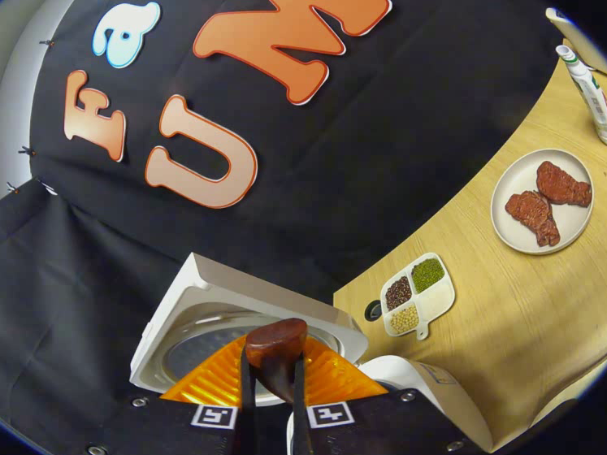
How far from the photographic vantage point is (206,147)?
59.5 cm

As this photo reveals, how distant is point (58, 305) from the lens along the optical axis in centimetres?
47.4

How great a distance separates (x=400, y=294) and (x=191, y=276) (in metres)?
0.477

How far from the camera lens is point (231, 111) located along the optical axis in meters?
0.526

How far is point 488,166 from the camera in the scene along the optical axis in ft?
1.557

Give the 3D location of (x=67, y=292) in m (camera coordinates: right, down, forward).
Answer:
(-0.695, 0.238, 0.523)

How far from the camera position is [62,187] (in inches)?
28.13

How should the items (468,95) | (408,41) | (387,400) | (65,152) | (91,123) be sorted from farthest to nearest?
1. (65,152)
2. (91,123)
3. (468,95)
4. (408,41)
5. (387,400)

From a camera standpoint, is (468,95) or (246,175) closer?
(468,95)

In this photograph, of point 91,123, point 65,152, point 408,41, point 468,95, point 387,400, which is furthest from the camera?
point 65,152

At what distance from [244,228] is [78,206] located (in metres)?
0.723

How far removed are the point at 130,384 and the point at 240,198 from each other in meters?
0.671

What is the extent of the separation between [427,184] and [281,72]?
1.488 feet

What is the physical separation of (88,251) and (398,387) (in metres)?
0.951

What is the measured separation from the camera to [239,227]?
0.782 meters

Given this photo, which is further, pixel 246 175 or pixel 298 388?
pixel 246 175

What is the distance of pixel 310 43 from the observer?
40.6 cm

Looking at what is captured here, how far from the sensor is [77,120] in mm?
542

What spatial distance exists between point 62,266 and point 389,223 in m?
1.032

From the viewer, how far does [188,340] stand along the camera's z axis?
0.198 metres

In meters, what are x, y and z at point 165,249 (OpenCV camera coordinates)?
(-0.490, 0.092, 0.843)

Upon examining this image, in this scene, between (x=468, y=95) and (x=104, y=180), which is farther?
(x=104, y=180)

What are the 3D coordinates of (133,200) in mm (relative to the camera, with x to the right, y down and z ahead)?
(-561, -100, 736)
